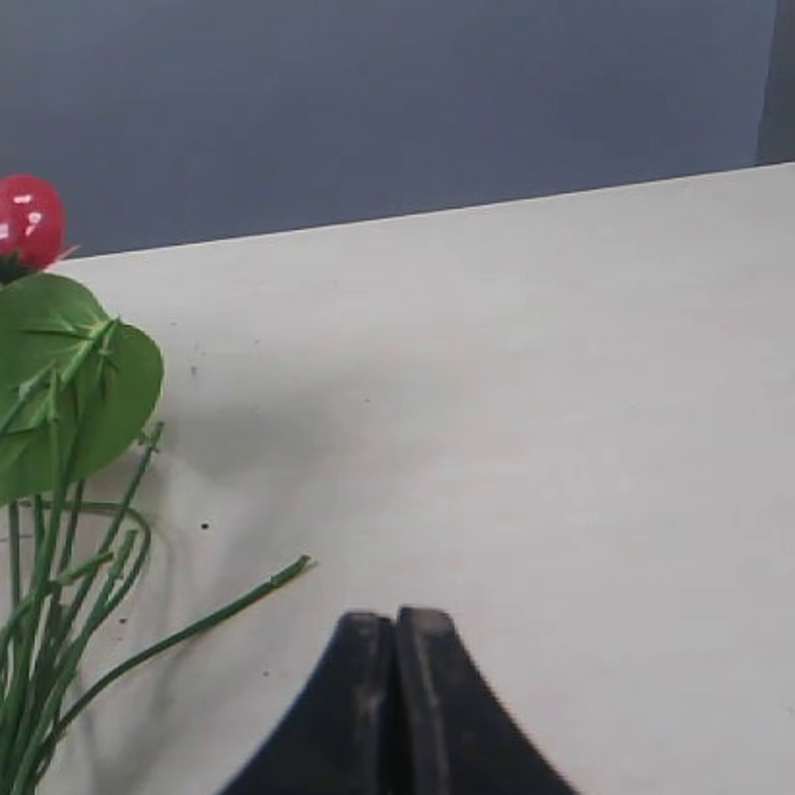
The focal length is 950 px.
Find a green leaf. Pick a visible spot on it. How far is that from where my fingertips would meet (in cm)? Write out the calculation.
Where the fingertips would meet: pixel (395, 678), depth ~ 12.0 cm
Green leaf: pixel (43, 327), depth ~ 37.9 cm
Ahead = object depth - fingertip depth = 37.9 - 12.0 = 25.9 cm
Right of the fingertips ~ -14.1 cm
Down from the fingertips ~ -7.0 cm
Straight-line distance = sqrt(ahead**2 + right**2 + down**2) = sqrt(25.9**2 + (-14.1)**2 + (-7.0)**2) = 30.3 cm
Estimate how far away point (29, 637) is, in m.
0.327
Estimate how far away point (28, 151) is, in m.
0.881
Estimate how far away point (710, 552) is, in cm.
36.4
